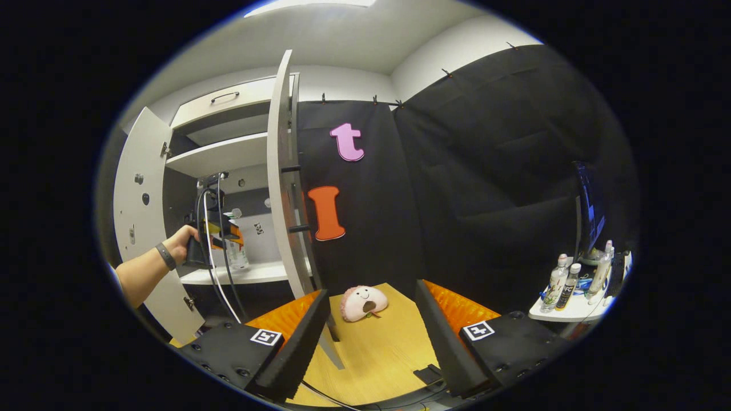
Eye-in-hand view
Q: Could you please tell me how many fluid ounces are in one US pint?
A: 16 US fluid ounces
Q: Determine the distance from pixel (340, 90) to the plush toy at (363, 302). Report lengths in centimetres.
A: 200.8 cm.
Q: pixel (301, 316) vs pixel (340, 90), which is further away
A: Pixel (340, 90).
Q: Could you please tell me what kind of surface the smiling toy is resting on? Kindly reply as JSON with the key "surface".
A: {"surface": "light wooden surface"}
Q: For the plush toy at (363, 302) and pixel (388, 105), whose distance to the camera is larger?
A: Pixel (388, 105).
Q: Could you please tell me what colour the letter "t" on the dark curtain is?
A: The letter "t" is pink.
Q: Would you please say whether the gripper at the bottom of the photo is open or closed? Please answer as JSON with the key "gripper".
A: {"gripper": "open"}
